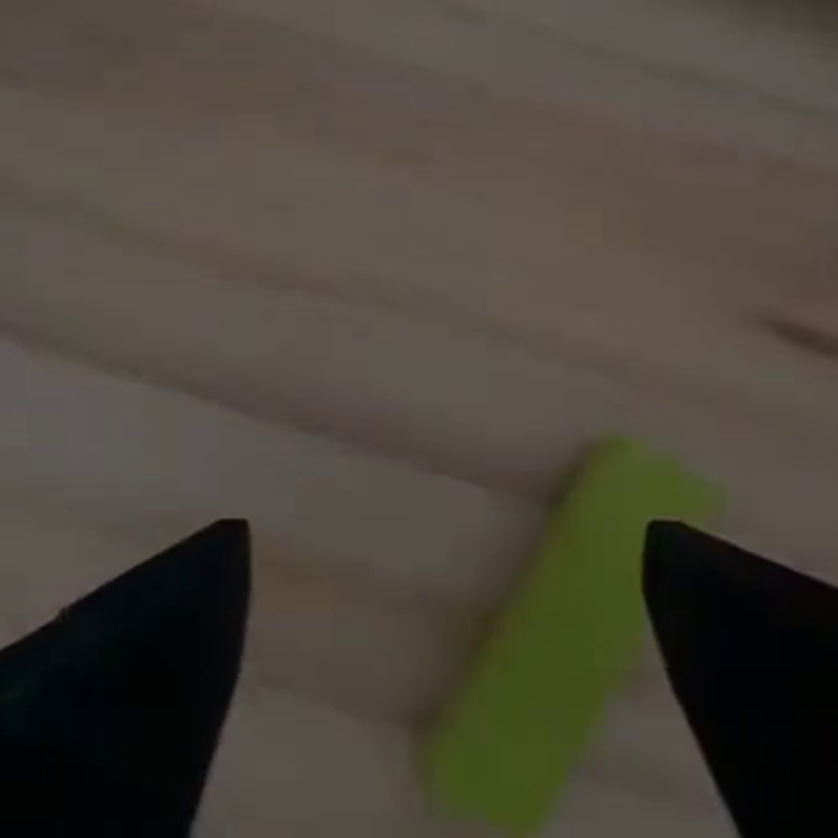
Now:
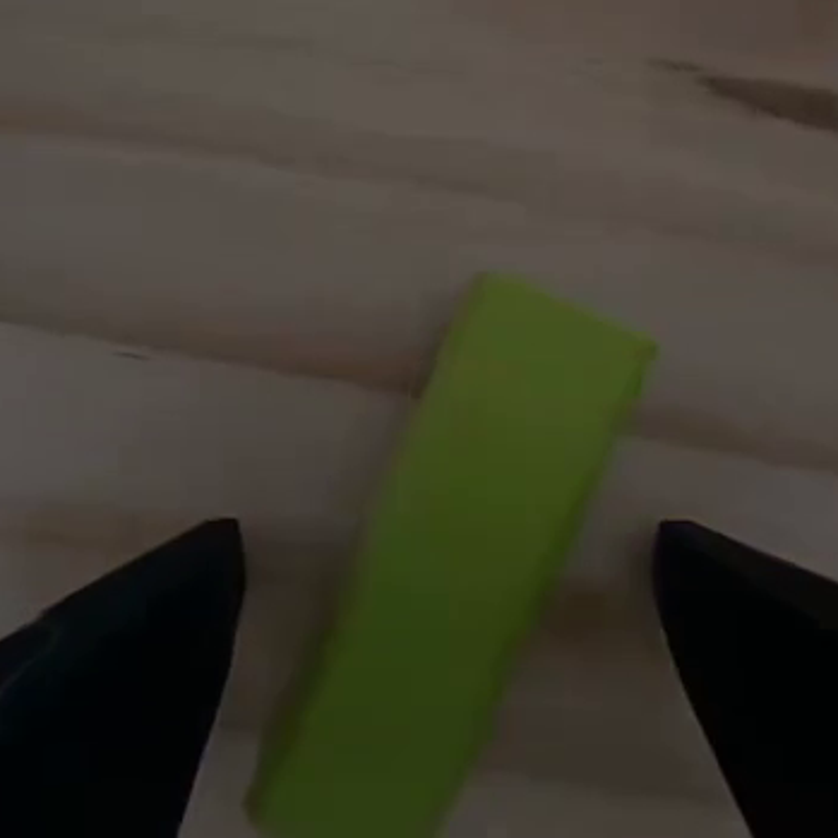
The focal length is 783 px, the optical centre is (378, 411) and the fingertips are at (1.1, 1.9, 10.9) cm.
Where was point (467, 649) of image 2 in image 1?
[577, 679]
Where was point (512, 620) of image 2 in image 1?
[609, 664]
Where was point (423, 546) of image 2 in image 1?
[553, 609]
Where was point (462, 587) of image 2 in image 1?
[577, 638]
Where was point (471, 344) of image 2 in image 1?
[599, 479]
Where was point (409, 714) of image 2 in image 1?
[532, 718]
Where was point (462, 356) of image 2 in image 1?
[595, 489]
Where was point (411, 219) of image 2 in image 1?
[557, 386]
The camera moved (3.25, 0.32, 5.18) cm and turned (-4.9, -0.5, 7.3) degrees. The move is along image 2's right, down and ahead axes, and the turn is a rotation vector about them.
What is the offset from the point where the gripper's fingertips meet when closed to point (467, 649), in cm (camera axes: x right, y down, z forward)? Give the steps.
Same point in image 1: (577, 679)
Lens distortion: small
Without the rotation = (577, 679) rotated by (4.9, 0.5, -7.3) degrees = (607, 580)
Shift in x = 607 − 467 = 140 px
Pixels from centre = 607 − 378 = 229 px
Depth = (focal length × move right − pixels from centre × move ahead) / shift = (783 × 3.25 − 229 × 5.18) / 140 = (2544.75 − 1186.22) / 140 = 1358.53 / 140 = 9.7 cm
Right of the camera = (x − centre x) × depth / focal length = (467 − 378) × 9.7 / 783 = 1.1 cm
Down from the camera = (y − centre y) × depth / focal length = (649 − 411) × 9.7 / 783 = 2.9 cm
Offset = (right, down, depth) − fingertips = (1.1, 2.9, 9.7) − (1.1, 1.9, 10.9) = (0.0, 1.0, -1.2) cm
Between the fingers? yes
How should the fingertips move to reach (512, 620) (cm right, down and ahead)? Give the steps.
Same point in image 1: (609, 664)
Lens distortion: small
Without the rotation = (609, 664) rotated by (4.9, 0.5, -7.3) degrees = (637, 562)
Shift in x = 637 − 512 = 125 px
Pixels from centre = 637 − 378 = 259 px
Depth = (focal length × move right − pixels from centre × move ahead) / shift = (783 × 3.25 − 259 × 5.18) / 125 = (2544.75 − 1341.62) / 125 = 1203.13 / 125 = 9.6 cm
Right of the camera = (x − centre x) × depth / focal length = (512 − 378) × 9.6 / 783 = 1.6 cm
Down from the camera = (y − centre y) × depth / focal length = (620 − 411) × 9.6 / 783 = 2.6 cm
Offset = (right, down, depth) − fingertips = (1.6, 2.6, 9.6) − (1.1, 1.9, 10.9) = (0.5, 0.7, -1.3) cm
Between the fingers? yes
